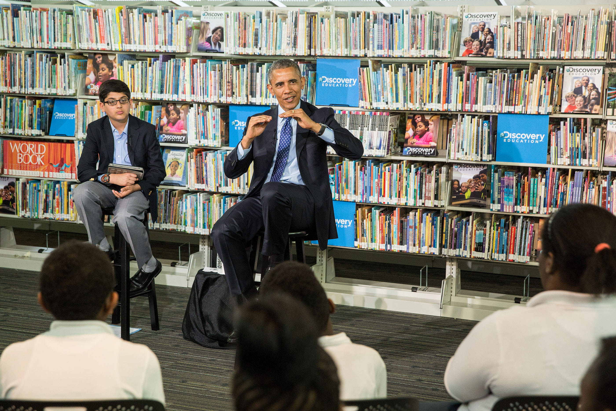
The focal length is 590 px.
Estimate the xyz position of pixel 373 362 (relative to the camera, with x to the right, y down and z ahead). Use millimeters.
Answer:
(154, 370, 1399)

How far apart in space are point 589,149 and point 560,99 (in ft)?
1.21

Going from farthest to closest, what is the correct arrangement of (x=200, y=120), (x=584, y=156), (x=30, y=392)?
(x=200, y=120), (x=584, y=156), (x=30, y=392)

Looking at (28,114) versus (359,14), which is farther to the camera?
(28,114)

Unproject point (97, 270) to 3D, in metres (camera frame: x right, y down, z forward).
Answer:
(-0.49, 0.15, 1.40)

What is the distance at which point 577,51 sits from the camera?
3.74m

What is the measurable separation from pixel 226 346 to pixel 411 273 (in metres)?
2.15

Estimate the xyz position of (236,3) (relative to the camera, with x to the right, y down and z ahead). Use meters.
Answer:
(-0.69, -1.93, 5.68)

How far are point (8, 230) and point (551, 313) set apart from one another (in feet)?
16.8

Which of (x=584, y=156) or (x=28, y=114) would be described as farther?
(x=28, y=114)

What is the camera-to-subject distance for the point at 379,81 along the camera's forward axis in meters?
4.17

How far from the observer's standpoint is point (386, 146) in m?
4.20

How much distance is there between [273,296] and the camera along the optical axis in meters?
0.95

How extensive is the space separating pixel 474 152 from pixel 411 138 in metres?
0.45

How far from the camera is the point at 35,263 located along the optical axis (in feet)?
16.4

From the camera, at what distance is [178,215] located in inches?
188

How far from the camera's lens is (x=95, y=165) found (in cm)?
387

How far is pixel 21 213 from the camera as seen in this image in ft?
16.9

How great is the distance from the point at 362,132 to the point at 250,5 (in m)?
2.30

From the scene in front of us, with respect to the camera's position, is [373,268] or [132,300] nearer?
[132,300]

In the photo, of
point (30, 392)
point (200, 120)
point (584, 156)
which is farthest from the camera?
point (200, 120)

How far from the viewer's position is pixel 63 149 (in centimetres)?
495

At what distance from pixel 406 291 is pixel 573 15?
7.02 ft
